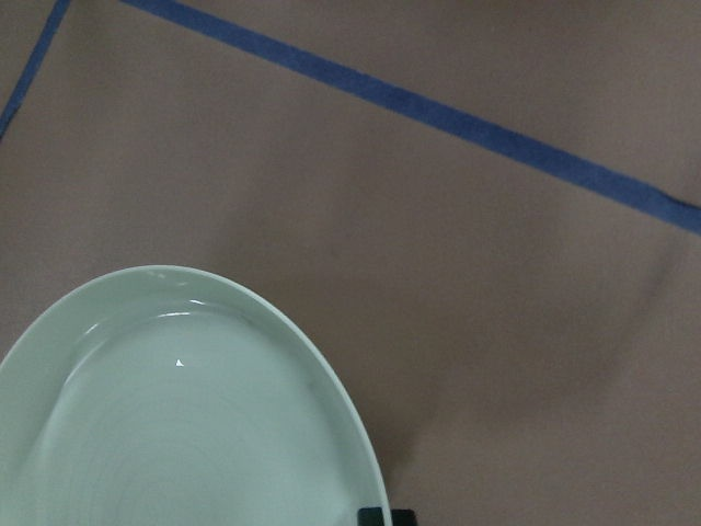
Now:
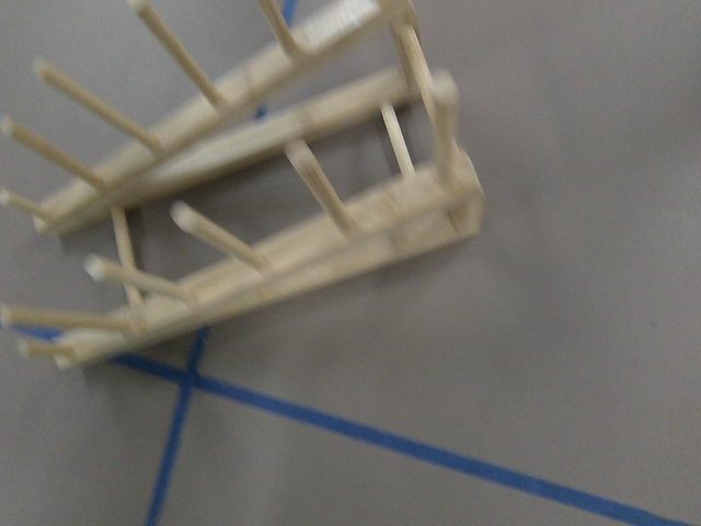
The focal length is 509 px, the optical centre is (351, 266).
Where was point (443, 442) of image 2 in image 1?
[348, 51]
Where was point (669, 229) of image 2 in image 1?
out of view
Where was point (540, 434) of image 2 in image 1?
[493, 52]
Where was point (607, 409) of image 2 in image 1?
[614, 21]
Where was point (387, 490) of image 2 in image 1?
[257, 110]
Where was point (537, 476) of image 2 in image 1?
[469, 114]
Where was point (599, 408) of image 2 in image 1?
[601, 18]
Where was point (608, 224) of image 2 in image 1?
out of view
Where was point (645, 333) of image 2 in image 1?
out of view
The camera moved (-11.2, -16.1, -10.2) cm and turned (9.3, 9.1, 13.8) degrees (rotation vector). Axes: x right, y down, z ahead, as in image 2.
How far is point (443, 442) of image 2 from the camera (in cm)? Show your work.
Match in image 1: (348, 51)
Lens distortion: small
Corrected for the turn = (348, 51) rotated by (-9.3, -9.1, -13.8) degrees = (229, 155)
Shift in y = 155 - 442 = -287 px
Pixels from centre = 155 - 266 = -111 px
Depth = (focal length * move down - pixels from centre * move ahead) / shift = (509 * (-16.1) - (-111) * (-10.2)) / (-287) = (-8194.9 - 1132.2) / (-287) = -9327.1 / (-287) = 32.5 cm
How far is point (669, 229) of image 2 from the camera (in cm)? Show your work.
Match in image 1: out of view, so can't triangulate
Depth ≈ 31.3 cm
